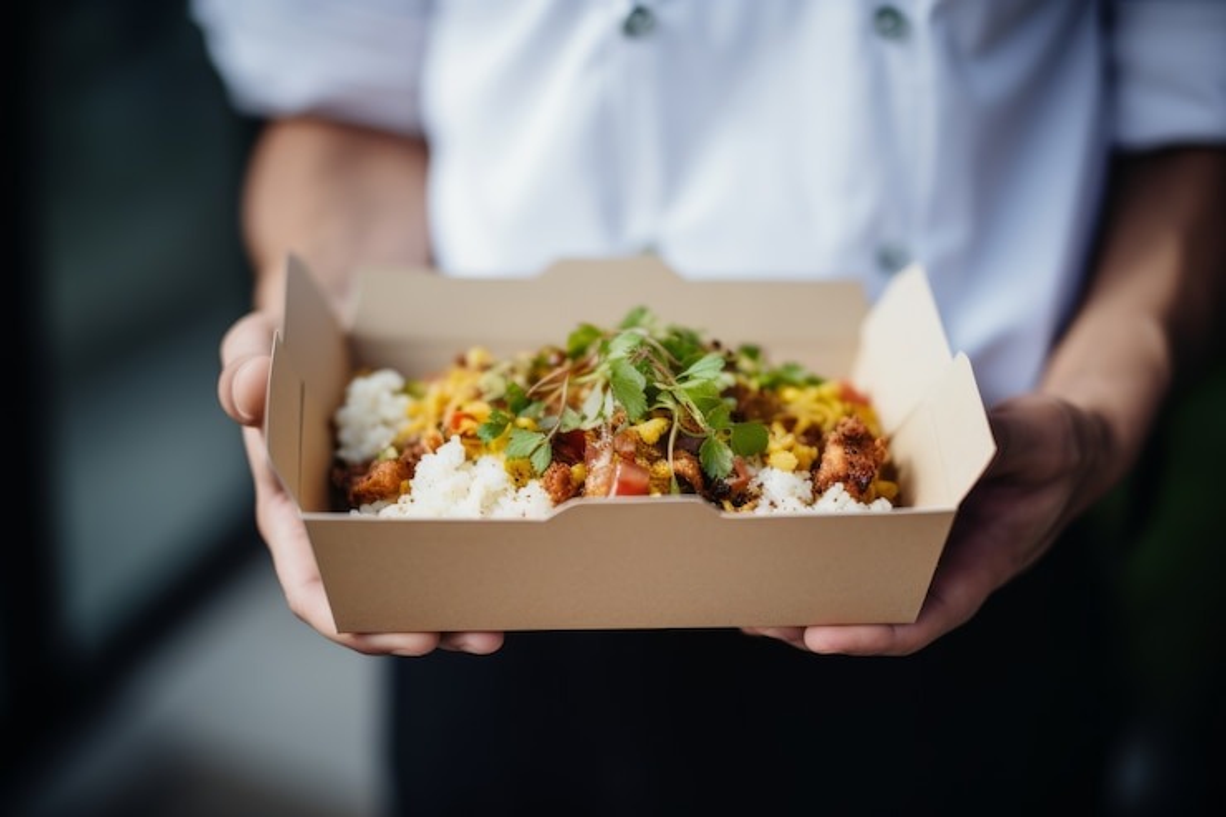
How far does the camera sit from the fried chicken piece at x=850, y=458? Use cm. Close to 46 centimetres.
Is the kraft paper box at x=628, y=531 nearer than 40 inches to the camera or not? Yes.
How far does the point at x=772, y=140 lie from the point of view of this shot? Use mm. Around 548 millimetres.
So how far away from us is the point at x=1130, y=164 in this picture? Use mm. Depth: 614 millimetres.
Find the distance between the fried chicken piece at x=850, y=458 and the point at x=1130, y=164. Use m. Somewhere around 0.24 metres.
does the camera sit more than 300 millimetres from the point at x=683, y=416 Yes.
